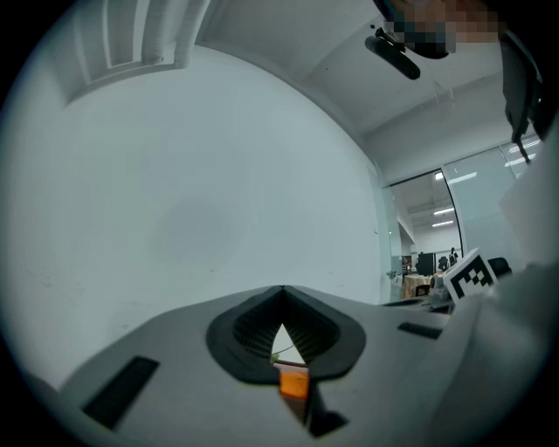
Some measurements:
* **farther of the point at [285, 169] and the point at [288, 113]:** The point at [288, 113]
* **distance the point at [264, 106] to the point at [213, 205]:** 63 cm
* **the point at [244, 205] camera range:** 44 cm
* **the point at [341, 107] depth (from camera):** 143 cm
* **camera distance difference the point at [345, 132] vs the point at [264, 106]:** 54 cm
* **the point at [213, 205] depth from viewpoint:** 38 cm
